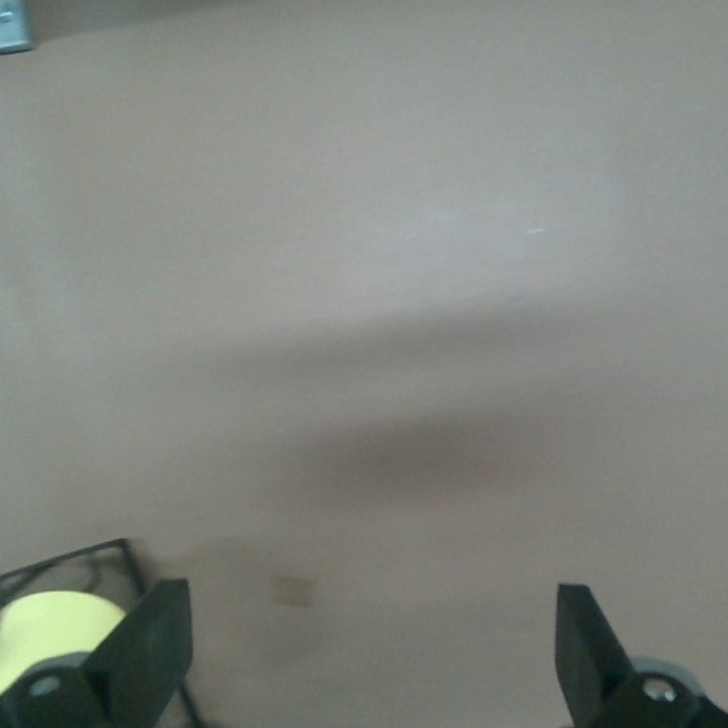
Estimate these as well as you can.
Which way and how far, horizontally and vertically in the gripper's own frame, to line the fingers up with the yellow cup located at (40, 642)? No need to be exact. left: 17 cm, down: 9 cm
